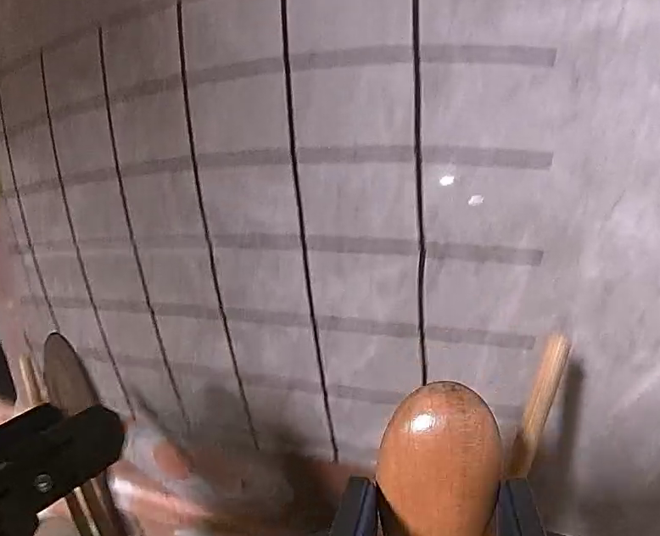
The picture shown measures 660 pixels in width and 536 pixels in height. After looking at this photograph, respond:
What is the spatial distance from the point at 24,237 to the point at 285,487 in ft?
0.619

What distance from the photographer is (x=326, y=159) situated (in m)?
0.165

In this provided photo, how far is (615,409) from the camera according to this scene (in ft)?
0.516

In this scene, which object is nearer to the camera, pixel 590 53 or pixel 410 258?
pixel 590 53

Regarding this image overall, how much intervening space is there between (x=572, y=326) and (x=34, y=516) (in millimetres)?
169

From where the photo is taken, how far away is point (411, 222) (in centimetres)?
16.2

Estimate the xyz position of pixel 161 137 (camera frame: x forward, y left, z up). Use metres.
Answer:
(0.186, 0.064, 0.050)

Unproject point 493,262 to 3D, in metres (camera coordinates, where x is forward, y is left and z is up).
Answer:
(0.156, -0.050, 0.002)

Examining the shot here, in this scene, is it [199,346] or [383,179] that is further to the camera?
[199,346]

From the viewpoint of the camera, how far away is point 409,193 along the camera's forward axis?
159 millimetres

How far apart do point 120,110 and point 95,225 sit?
5.5 centimetres

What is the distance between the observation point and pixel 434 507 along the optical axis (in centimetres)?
10.7

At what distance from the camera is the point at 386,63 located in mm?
145

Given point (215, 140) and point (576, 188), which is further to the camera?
point (215, 140)

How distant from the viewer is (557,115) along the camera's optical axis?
0.432 ft

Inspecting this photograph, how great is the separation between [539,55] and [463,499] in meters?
0.117

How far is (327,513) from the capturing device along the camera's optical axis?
23.6 centimetres

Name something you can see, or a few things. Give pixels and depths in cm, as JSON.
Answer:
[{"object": "wooden spoon", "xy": [437, 461], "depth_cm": 11.0}, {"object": "metal spoon", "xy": [65, 376], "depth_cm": 27.2}]
